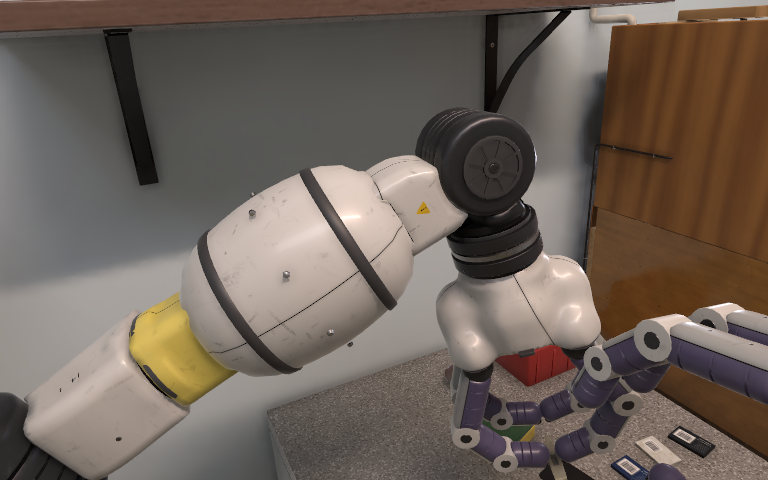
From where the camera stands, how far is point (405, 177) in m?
0.410

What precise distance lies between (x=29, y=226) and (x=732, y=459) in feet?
3.288

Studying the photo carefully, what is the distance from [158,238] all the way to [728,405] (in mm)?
914

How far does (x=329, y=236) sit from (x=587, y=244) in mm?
897

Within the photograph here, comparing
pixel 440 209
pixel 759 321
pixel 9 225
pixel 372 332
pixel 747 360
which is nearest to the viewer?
pixel 747 360

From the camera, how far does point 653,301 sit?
0.919 metres

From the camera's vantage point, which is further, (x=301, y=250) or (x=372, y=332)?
(x=372, y=332)

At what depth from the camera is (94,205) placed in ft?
2.220

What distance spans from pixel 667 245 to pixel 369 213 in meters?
0.681

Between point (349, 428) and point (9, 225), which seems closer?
point (9, 225)

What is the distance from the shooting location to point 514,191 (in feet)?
1.400

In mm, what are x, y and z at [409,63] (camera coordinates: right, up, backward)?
(40, 276, -813)

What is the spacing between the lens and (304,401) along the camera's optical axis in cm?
90.9

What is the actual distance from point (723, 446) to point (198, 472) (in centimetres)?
82.4

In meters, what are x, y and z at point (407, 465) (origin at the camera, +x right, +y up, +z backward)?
(0.035, -0.331, -0.764)

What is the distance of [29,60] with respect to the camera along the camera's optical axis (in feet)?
1.966

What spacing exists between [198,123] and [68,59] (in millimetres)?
161

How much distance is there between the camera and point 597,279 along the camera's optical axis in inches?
40.42

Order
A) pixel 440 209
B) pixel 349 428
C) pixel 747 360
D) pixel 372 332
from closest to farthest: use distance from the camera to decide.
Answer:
1. pixel 747 360
2. pixel 440 209
3. pixel 349 428
4. pixel 372 332

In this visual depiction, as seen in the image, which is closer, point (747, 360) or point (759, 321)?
point (747, 360)

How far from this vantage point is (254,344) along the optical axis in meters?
0.386

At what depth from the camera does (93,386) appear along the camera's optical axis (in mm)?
392

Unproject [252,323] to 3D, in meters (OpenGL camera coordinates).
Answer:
(-0.097, -0.061, -0.382)
